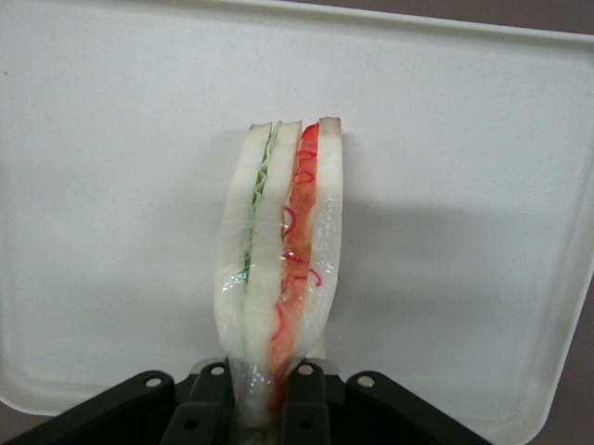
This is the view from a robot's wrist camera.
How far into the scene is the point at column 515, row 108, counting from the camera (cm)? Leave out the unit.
20.4
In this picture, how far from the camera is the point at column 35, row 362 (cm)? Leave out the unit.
24.5
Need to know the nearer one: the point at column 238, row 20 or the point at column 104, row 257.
point at column 238, row 20
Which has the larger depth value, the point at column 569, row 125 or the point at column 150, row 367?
point at column 150, row 367
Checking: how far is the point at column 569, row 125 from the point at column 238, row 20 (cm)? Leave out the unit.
19.7
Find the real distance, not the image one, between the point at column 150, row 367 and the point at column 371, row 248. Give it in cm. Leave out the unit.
17.0
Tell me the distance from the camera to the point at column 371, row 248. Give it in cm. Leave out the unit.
22.4
